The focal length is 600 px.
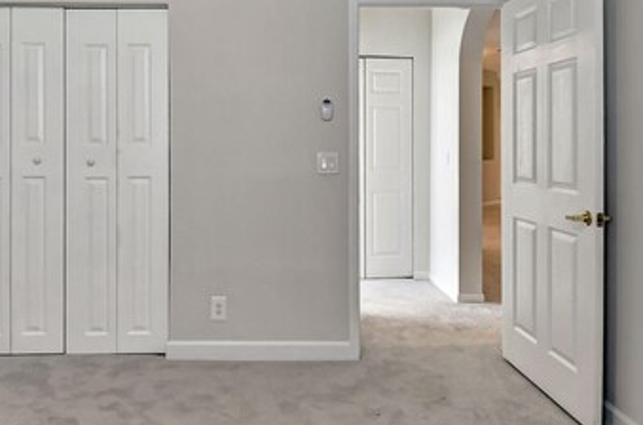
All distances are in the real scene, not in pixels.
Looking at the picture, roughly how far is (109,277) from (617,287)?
96.7 inches

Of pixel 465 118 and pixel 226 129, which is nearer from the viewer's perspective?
pixel 226 129

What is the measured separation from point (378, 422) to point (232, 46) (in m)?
1.98

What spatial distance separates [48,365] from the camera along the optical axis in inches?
124

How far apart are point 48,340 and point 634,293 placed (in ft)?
9.35

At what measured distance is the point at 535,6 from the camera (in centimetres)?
285

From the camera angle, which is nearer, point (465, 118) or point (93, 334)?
point (93, 334)

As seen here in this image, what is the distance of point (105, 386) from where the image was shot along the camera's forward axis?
2928mm

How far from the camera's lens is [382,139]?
5.26 meters

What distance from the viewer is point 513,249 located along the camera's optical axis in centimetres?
320

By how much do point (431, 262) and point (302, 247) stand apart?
227cm

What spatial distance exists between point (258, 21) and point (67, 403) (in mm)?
2113

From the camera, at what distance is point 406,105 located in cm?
527

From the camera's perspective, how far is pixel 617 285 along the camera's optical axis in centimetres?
261

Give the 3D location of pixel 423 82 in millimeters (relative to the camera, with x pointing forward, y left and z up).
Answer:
(5225, -867, 1133)

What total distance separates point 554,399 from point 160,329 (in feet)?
6.48

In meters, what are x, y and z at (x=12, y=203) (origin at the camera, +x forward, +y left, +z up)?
(3.16, 1.70, 0.05)

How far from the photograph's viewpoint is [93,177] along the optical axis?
10.5 feet

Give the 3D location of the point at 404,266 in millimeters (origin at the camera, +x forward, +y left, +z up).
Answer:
(5390, -700, -449)

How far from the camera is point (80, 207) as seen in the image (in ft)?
10.5
